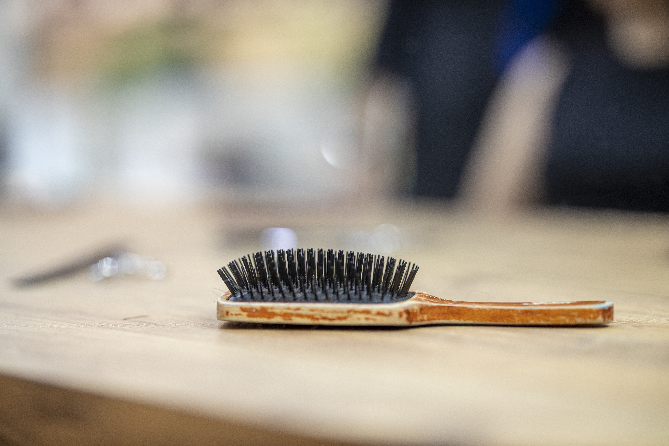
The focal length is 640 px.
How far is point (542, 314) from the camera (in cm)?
35.8
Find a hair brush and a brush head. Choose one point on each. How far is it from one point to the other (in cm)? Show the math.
Hair brush: pixel (367, 294), depth ≈ 36.3 cm
Brush head: pixel (319, 276), depth ≈ 37.6 cm
Difference in the image plane ≈ 2.9 cm
Depth difference = 37.6 − 36.3 = 1.3 cm
Straight-line distance = √(difference in the image plane² + depth difference²) = √(2.9² + 1.3²) = 3.2 cm
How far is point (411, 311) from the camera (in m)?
0.358
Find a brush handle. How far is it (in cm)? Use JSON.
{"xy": [510, 311], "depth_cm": 36.1}
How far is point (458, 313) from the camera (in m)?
0.365
